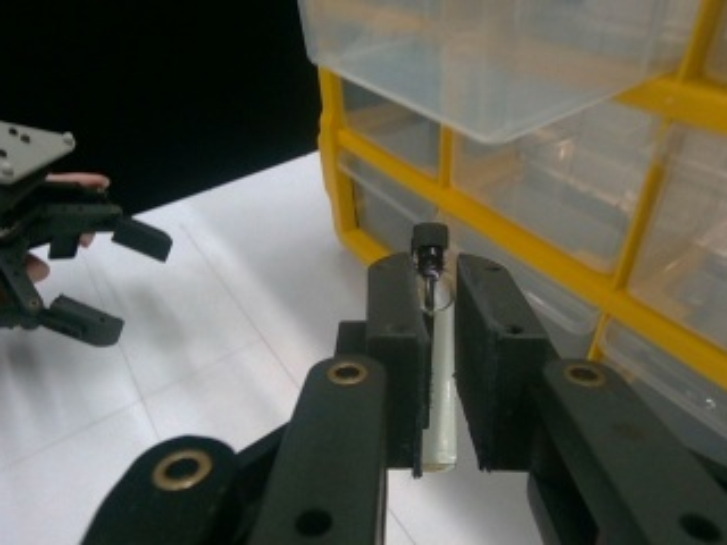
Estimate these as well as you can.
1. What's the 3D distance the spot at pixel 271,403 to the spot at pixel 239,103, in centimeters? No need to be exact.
105 centimeters.
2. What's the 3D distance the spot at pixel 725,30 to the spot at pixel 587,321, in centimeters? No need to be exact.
13 centimeters.
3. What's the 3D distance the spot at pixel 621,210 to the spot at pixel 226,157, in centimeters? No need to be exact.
119 centimeters.
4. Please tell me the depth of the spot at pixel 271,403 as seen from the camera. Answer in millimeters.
335 millimeters.
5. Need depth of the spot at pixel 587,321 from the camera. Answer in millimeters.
237 millimeters.
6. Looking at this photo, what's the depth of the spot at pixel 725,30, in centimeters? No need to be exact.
15 centimeters.
